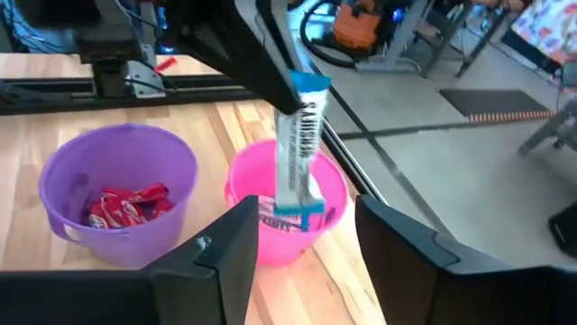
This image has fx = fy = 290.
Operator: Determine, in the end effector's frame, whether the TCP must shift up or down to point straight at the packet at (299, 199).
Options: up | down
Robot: down
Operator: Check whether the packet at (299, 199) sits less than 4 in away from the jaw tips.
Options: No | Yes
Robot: Yes
